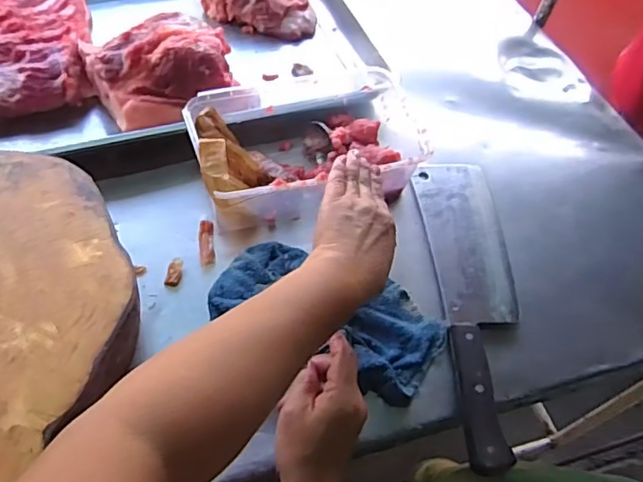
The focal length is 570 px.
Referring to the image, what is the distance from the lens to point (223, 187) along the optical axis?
568mm

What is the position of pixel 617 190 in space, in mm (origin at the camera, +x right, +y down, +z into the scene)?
(357, -62, 729)

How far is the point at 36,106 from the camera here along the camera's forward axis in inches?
26.65

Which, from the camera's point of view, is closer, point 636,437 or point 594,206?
point 594,206

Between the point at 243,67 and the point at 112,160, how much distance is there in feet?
0.79

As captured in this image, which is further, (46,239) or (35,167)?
(35,167)

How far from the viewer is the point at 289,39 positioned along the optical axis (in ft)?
2.73

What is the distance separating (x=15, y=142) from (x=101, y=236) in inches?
11.18

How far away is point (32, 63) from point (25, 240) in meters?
0.31

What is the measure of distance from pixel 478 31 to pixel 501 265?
1.560ft

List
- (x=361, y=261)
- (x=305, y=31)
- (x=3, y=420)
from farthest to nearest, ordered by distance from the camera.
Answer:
(x=305, y=31) → (x=361, y=261) → (x=3, y=420)

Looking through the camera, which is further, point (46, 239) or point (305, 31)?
point (305, 31)

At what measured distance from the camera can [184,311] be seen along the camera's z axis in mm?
566

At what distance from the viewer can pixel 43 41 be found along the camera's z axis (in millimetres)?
697

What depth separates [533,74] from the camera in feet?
2.82

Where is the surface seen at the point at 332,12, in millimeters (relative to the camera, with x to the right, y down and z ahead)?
(15, -341, 856)

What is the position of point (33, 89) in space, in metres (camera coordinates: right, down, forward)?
(-0.354, -0.187, 0.667)

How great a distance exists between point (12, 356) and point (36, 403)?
46 mm

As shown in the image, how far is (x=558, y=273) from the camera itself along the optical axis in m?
0.65

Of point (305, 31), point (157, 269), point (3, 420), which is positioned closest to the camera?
point (3, 420)

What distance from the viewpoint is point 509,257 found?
2.132 feet

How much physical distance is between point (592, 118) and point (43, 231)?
732 mm

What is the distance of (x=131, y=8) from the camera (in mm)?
913
